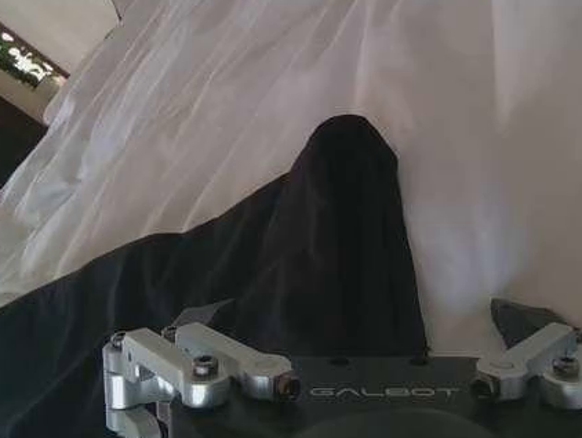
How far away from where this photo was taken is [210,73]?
516mm

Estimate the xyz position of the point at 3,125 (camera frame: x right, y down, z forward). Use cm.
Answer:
(-246.8, -81.8, 483.8)

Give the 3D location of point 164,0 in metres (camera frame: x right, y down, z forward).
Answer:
(-0.245, -0.427, 1.055)

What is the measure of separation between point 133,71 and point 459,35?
65.1cm

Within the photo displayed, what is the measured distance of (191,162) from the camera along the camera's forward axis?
42.9 centimetres

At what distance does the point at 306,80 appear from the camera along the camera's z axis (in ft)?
1.209

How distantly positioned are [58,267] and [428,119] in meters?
0.380

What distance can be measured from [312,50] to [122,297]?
0.215m

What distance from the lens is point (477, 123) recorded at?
8.57 inches

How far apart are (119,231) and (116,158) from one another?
0.139 meters

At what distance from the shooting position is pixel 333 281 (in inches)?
8.16

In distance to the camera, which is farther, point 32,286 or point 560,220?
point 32,286

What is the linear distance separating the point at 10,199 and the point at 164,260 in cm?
57.3

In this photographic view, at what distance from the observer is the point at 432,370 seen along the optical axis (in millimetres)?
134

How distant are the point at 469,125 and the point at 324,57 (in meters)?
0.170

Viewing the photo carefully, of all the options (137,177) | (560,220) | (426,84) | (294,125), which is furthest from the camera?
(137,177)

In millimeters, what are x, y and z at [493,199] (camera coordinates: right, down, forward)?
(75, -7, 194)

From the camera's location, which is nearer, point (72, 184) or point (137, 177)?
point (137, 177)

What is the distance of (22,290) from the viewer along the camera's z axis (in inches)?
20.61

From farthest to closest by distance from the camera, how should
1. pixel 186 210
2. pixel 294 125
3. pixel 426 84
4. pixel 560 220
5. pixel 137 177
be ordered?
pixel 137 177 > pixel 186 210 > pixel 294 125 > pixel 426 84 > pixel 560 220

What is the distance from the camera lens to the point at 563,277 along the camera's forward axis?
0.161 meters

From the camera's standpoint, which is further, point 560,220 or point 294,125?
point 294,125

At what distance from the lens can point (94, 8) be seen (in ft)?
13.180
